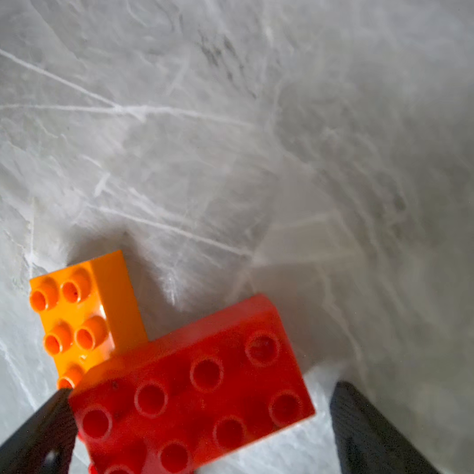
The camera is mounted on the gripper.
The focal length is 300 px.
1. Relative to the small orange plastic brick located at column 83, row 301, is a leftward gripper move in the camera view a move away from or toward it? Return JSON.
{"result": "toward"}
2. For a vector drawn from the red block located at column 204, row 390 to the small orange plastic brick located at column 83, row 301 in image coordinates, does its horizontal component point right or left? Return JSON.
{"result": "left"}
